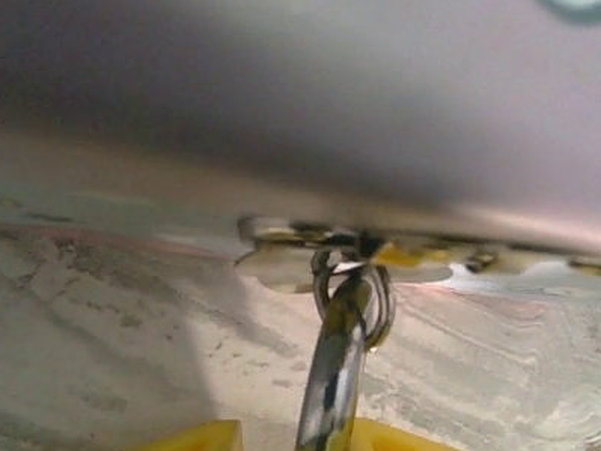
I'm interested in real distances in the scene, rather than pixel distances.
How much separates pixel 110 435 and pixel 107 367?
1.0cm

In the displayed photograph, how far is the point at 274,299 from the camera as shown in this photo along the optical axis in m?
0.101

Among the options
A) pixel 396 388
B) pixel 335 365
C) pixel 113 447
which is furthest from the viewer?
pixel 396 388

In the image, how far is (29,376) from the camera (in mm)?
82

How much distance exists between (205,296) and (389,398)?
4.1cm

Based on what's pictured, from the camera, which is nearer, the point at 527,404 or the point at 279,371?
the point at 279,371

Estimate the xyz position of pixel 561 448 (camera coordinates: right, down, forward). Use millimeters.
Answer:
(57, 49, 130)

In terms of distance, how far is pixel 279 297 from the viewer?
0.101 meters

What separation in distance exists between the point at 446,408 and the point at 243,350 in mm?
45

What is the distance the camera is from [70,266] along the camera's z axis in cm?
8.6

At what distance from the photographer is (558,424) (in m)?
0.131

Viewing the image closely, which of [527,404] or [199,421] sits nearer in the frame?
[199,421]

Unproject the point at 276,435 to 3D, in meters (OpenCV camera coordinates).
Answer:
(-0.004, 0.035, 0.099)

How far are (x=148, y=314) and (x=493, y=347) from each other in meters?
0.072

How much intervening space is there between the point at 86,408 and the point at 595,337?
11.3cm

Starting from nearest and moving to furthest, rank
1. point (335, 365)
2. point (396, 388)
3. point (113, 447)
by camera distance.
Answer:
point (335, 365), point (113, 447), point (396, 388)

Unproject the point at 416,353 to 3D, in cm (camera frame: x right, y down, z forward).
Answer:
(2.2, 2.5, 11.4)

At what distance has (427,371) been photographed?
0.378 feet

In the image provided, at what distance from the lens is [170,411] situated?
91 mm

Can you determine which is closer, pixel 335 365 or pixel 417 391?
pixel 335 365

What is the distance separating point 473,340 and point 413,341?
1.5 cm

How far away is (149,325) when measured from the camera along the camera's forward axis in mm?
91

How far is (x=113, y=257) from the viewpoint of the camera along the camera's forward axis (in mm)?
89
